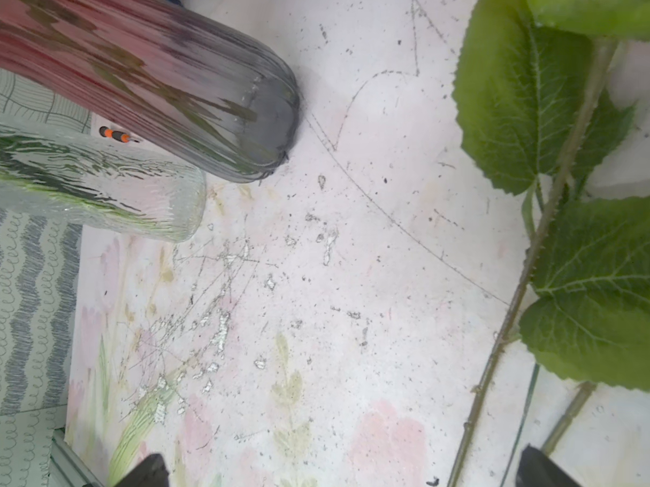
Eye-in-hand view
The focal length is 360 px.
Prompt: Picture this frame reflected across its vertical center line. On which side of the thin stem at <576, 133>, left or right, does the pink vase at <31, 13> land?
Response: Right

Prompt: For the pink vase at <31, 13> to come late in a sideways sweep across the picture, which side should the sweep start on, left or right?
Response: Right

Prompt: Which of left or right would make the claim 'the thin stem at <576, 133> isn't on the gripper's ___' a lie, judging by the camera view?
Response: Right

